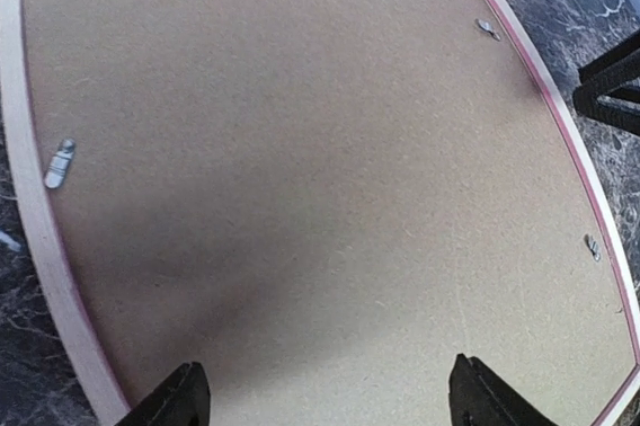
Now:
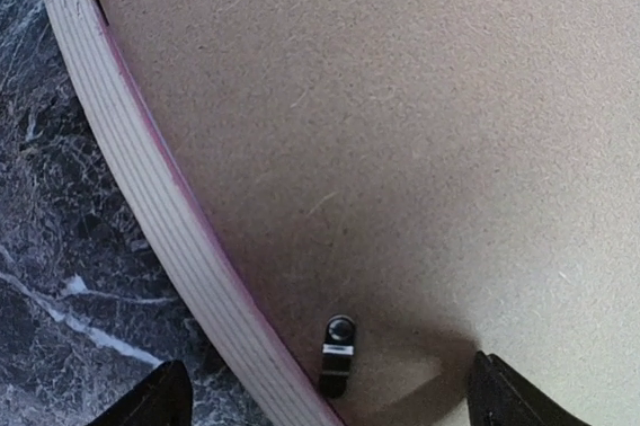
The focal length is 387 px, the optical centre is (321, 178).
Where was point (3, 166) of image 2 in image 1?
out of view
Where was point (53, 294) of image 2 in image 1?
out of view
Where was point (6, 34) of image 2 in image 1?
out of view
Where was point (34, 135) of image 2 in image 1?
out of view
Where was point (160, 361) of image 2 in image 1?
[13, 241]
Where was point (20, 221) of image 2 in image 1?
out of view
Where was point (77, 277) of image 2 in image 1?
out of view
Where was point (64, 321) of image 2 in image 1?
out of view
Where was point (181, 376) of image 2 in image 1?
on the gripper
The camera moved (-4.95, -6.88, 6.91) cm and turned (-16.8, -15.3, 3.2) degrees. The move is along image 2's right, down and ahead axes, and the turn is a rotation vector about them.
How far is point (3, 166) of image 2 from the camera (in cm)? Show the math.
Same point in image 1: out of view, so can't triangulate
Estimated depth ≈ 10.5 cm
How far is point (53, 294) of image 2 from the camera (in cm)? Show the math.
Same point in image 1: out of view, so can't triangulate
Estimated depth ≈ 10.6 cm
